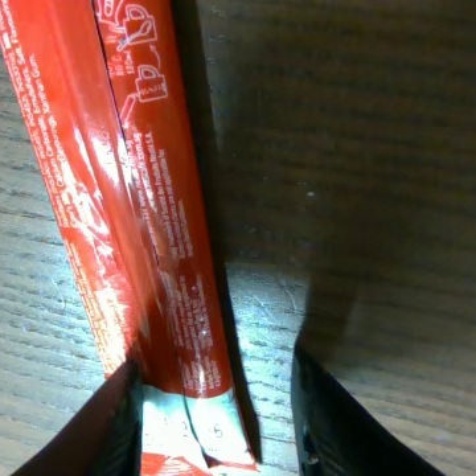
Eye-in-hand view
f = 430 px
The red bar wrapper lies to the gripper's left.
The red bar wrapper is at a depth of 2.7 inches.
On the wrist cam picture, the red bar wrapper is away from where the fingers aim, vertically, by 2.7 inches up.
